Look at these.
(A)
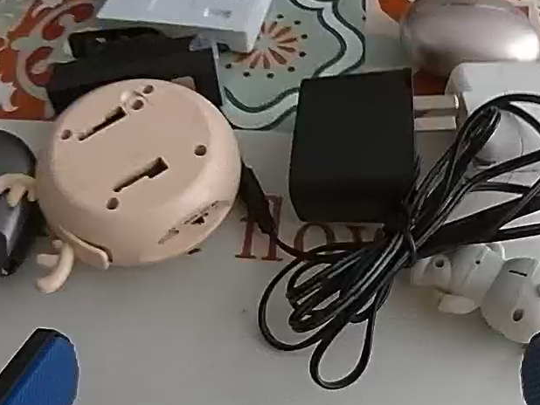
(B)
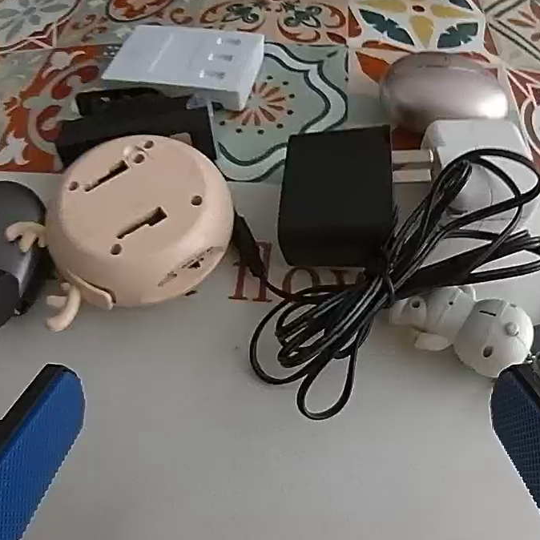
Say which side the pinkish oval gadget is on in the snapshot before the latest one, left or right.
left
